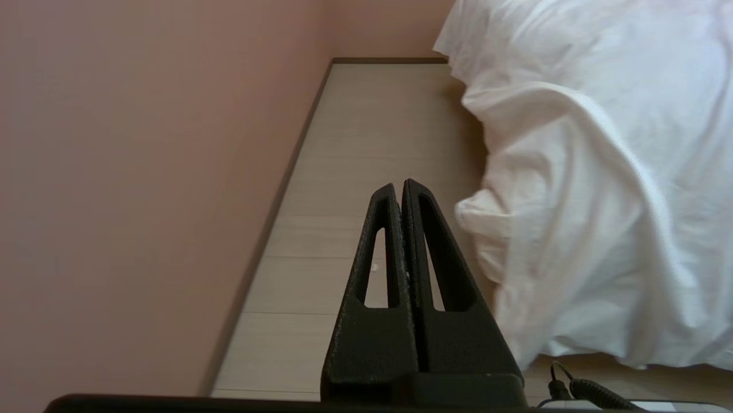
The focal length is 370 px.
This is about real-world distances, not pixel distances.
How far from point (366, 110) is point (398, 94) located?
0.293m

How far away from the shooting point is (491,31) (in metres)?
1.066

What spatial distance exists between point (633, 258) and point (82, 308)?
727 mm

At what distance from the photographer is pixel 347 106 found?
79.03 inches

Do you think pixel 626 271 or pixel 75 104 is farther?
pixel 626 271

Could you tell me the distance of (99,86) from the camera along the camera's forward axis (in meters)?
0.464

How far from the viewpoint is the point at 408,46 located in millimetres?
2627

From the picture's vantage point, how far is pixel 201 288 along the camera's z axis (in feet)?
2.432

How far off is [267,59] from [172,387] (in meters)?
0.922

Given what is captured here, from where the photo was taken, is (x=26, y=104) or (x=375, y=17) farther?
(x=375, y=17)

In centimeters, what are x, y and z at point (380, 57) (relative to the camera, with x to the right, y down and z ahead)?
(9.5, -109.6, 266.8)

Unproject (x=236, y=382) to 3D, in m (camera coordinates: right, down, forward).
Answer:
(-0.275, 0.360, 0.781)

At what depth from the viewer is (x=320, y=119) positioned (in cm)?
186.7

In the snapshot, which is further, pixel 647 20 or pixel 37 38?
pixel 647 20

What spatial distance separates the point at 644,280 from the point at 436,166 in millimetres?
991

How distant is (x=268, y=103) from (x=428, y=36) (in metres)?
1.818

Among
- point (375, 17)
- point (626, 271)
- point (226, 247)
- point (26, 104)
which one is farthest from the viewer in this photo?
point (375, 17)

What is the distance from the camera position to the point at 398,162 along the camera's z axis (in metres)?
1.513

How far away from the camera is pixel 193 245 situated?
0.709 m

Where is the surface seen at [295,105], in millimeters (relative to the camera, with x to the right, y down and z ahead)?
(-292, -428, 1514)

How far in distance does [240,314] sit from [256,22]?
0.796m

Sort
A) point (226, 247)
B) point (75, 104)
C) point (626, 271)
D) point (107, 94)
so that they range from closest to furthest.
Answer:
point (75, 104) < point (107, 94) < point (626, 271) < point (226, 247)

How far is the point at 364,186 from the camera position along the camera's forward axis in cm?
137.2
